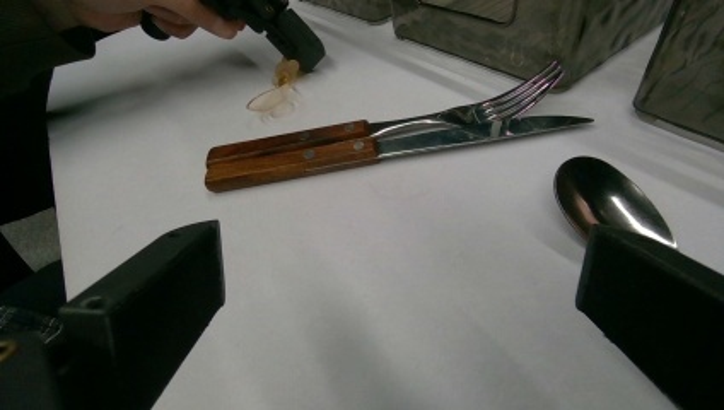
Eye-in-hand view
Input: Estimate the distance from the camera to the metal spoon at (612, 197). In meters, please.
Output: 0.136 meters
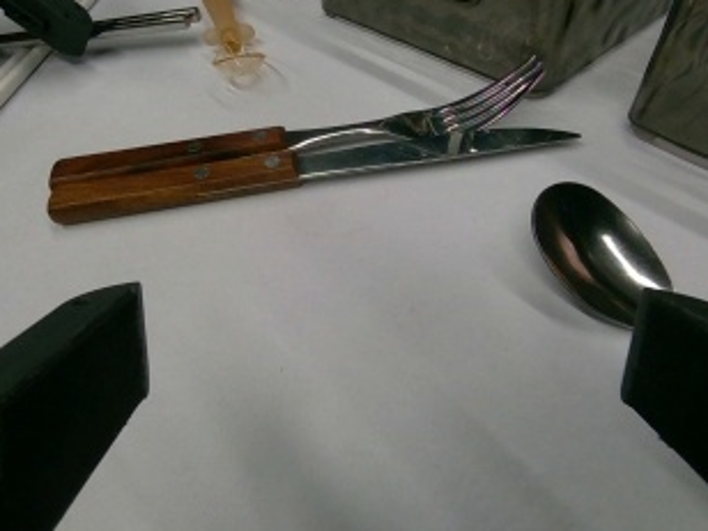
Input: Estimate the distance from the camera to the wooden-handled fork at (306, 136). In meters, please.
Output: 0.201 meters
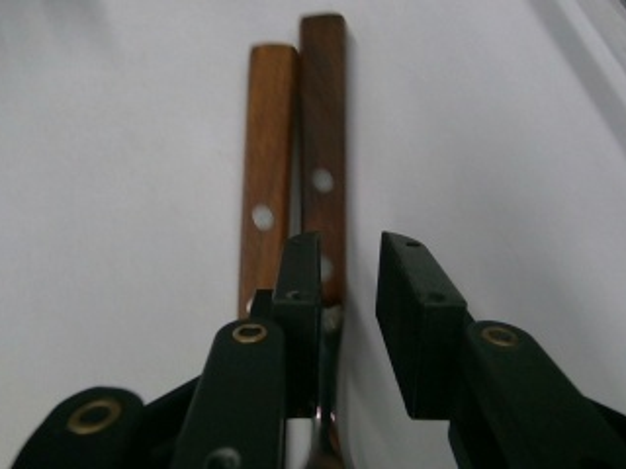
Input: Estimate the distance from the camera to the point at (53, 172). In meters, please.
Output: 0.141 meters
